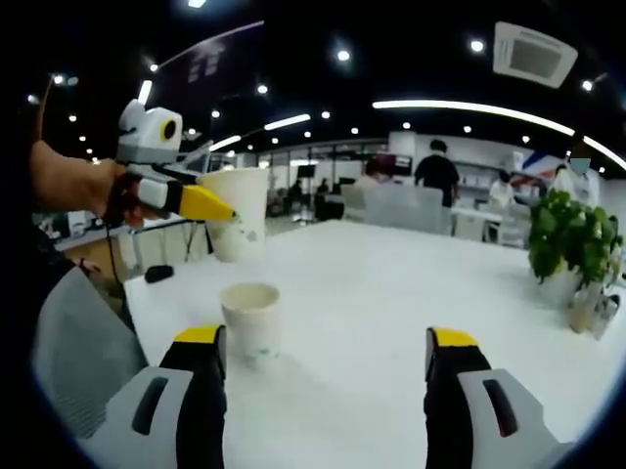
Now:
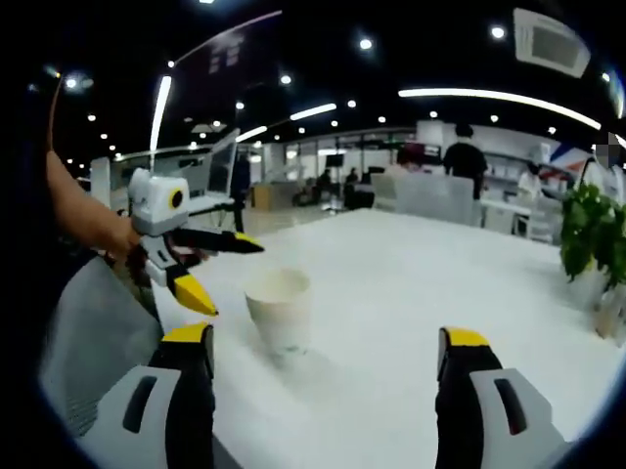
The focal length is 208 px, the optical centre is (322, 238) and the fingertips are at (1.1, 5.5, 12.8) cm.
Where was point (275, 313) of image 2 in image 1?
[248, 320]
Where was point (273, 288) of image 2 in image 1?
[246, 297]
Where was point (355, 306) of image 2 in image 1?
[326, 314]
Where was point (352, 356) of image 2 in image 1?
[324, 361]
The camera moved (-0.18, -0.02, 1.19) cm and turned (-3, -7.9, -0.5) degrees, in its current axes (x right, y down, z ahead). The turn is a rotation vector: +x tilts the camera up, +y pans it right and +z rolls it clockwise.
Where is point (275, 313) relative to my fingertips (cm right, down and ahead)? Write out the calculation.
Same point in image 1: (248, 320)
Lens distortion: small
Without the rotation = (248, 320) rotated by (3, 7.9, 0.5) degrees = (279, 304)
Shift in y = 304 - 313 = -9 px, too small to triangulate
Estimated depth ~ 18.7 cm
Right of the camera ~ -4.6 cm
Down from the camera ~ 7.2 cm
From the fingertips = (right, down, depth) - fingertips = (-4.6, 7.2, 18.7) - (1.1, 5.5, 12.8) = (-5.7, 1.7, 5.9) cm
Between the fingers? no
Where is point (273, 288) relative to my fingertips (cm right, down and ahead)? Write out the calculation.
Same point in image 1: (246, 297)
Lens distortion: small
Without the rotation = (246, 297) rotated by (3, 7.9, 0.5) degrees = (277, 283)
Shift in y = 283 - 288 = -5 px, too small to triangulate
Estimated depth ~ 23.2 cm
Right of the camera ~ -5.8 cm
Down from the camera ~ 5.9 cm
From the fingertips = (right, down, depth) - fingertips = (-5.8, 5.9, 23.2) - (1.1, 5.5, 12.8) = (-6.9, 0.4, 10.4) cm
Between the fingers? no
